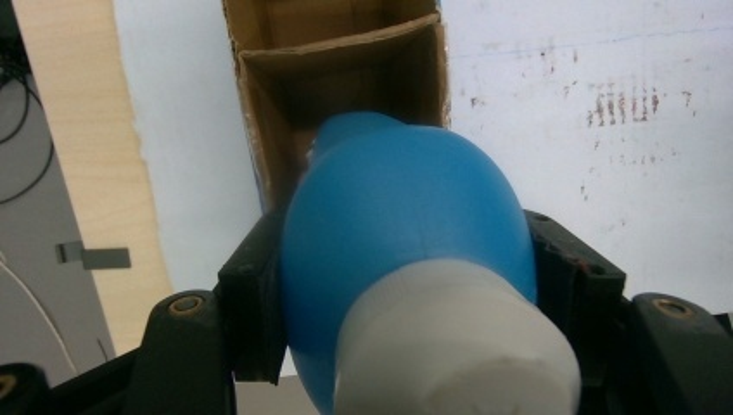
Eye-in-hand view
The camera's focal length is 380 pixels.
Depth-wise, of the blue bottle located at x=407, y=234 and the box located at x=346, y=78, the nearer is the blue bottle.
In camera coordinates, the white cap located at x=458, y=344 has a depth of 48 mm.
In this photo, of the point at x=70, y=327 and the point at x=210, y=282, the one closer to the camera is the point at x=210, y=282.
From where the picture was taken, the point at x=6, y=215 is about 994 mm away.
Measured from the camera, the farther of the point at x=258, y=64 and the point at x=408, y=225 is the point at x=258, y=64.
